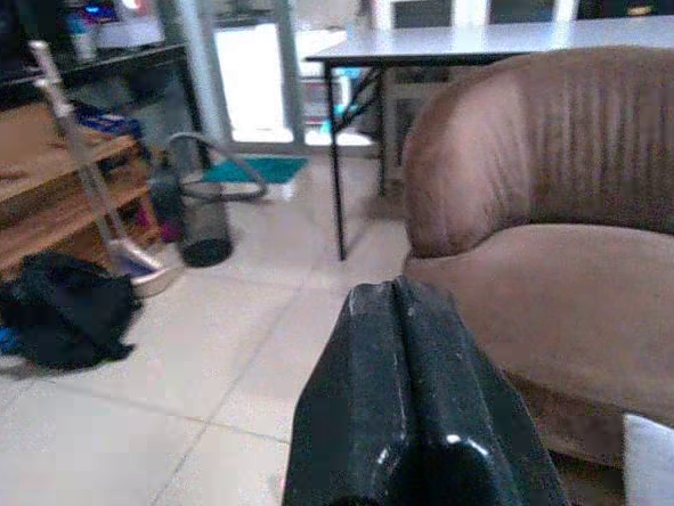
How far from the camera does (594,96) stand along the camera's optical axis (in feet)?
3.044

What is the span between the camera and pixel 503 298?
2.487ft

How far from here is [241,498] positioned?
2.916 ft

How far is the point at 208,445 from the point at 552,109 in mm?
1012

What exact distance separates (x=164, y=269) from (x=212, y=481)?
2.421 ft

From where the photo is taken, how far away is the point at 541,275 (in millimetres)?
791

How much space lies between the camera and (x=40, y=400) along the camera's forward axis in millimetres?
1134

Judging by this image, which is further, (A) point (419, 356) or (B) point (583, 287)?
(B) point (583, 287)

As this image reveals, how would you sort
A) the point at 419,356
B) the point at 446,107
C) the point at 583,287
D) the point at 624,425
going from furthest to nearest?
the point at 446,107 > the point at 583,287 > the point at 624,425 > the point at 419,356

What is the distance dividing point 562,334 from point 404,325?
2.279ft

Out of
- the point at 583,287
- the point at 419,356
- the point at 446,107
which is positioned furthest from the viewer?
the point at 446,107

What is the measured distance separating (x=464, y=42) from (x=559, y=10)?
503mm

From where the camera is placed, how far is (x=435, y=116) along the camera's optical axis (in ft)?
2.942

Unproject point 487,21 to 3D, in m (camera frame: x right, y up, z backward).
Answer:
(0.518, 0.799, -1.563)

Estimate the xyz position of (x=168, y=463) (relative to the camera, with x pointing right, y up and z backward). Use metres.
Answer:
(-0.348, -0.434, -0.964)

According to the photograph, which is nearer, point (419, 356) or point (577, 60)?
point (419, 356)

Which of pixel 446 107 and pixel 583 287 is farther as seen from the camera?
pixel 446 107

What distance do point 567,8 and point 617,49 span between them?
66.8cm

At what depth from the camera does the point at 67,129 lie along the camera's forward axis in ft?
3.907

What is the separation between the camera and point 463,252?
91.2cm

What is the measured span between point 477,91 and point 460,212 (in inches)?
10.27

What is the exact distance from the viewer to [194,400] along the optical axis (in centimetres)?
109.7

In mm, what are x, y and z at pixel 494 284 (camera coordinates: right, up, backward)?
(273, -54, -791)
